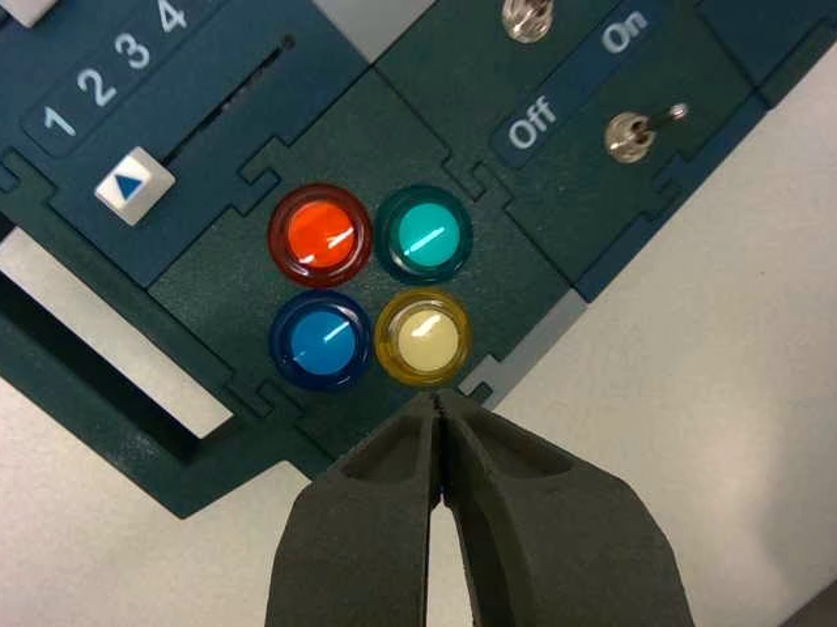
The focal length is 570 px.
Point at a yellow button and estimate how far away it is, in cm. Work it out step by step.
Position in the image: (424, 340)
Endpoints: (374, 337), (471, 337)
Apparent size = 471 − 374 = 97 px
Real size ≈ 3.2 cm
Distance = focal length × real size ÷ apparent size = 570 × 3.2 ÷ 97 = 18.8 cm
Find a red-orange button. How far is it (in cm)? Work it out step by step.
Position in the image: (319, 235)
Endpoints: (319, 183), (319, 288)
Apparent size = 288 − 183 = 105 px
Real size ≈ 3.2 cm
Distance = focal length × real size ÷ apparent size = 570 × 3.2 ÷ 105 = 17.4 cm
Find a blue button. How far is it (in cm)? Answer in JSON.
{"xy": [319, 340], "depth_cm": 17.5}
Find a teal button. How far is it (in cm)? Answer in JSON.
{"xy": [421, 231], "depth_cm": 17.7}
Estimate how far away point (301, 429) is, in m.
0.18
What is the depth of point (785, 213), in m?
0.31
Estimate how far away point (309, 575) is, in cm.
7.0
